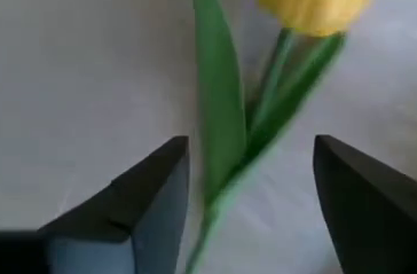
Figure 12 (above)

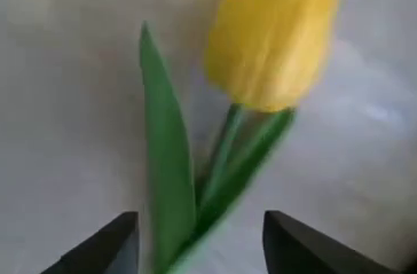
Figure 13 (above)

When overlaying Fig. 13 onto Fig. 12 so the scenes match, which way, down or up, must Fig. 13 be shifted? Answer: up
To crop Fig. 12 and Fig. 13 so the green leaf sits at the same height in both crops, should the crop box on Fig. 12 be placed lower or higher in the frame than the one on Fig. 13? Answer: higher
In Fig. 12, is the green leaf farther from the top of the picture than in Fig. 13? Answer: no
